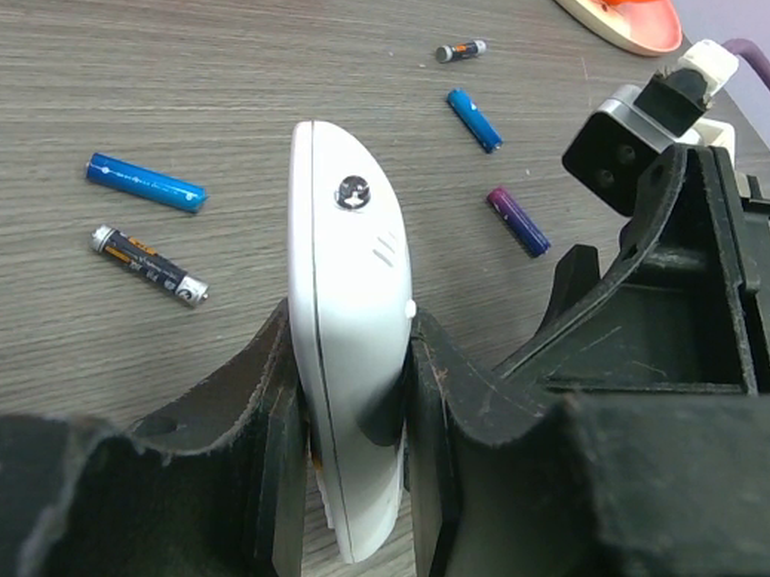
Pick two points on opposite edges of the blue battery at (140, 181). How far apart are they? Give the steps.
Actual span ≈ 4.1 cm
Edge pixels: (87, 165), (202, 201)
Span in the image = √((202 − 87)² + (201 − 165)²) = 121 px
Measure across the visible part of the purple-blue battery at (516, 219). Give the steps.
Actual span ≈ 4.2 cm
Edge pixels: (493, 190), (543, 252)
Span in the image = √((543 − 493)² + (252 − 190)²) = 80 px
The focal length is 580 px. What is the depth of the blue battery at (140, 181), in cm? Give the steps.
Depth = focal length × actual span ÷ span in the image = 580 × 4.1 ÷ 121 = 19.7 cm
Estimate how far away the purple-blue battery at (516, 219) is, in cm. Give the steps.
Depth = focal length × actual span ÷ span in the image = 580 × 4.2 ÷ 80 = 30.4 cm
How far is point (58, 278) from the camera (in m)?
0.190
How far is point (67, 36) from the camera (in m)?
0.240
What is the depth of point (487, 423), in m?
0.075
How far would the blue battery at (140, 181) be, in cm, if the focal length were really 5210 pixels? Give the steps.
Depth = focal length × actual span ÷ span in the image = 5210 × 4.1 ÷ 121 = 176.5 cm
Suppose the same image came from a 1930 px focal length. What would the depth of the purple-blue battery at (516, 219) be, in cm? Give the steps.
Depth = focal length × actual span ÷ span in the image = 1930 × 4.2 ÷ 80 = 101.3 cm
